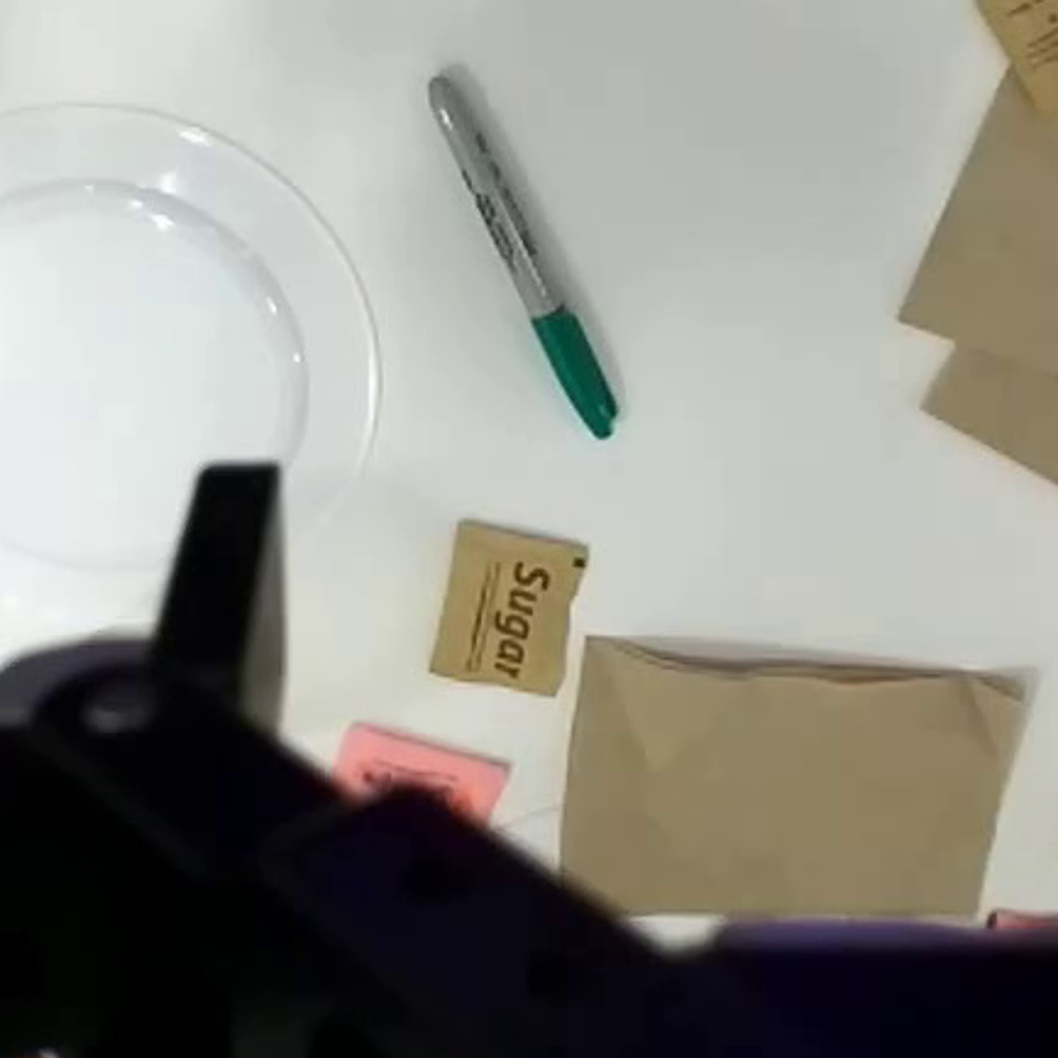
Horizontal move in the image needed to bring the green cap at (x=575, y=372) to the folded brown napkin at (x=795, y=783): right.
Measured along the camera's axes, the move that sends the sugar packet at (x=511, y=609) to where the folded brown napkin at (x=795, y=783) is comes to 106 millimetres right, 68 millimetres down and 22 millimetres forward.
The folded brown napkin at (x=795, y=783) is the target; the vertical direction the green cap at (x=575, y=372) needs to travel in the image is down.
